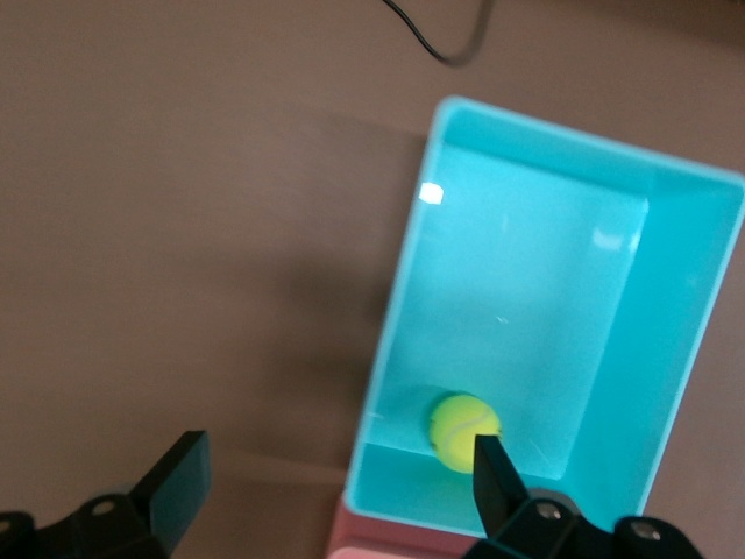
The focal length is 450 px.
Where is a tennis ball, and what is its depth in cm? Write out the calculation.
Position in the image: (461, 418)
Opposite edges: (439, 459), (482, 401)
Apparent span = √((482 - 439)² + (459 - 401)²) = 72 px
True span ≈ 6.5 cm
Distance = focal length × true span / apparent span = 450 × 6.5 / 72 = 40.6 cm
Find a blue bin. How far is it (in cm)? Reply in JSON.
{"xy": [565, 255], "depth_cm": 43.2}
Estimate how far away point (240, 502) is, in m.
0.44
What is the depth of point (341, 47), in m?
0.40
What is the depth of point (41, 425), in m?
0.42
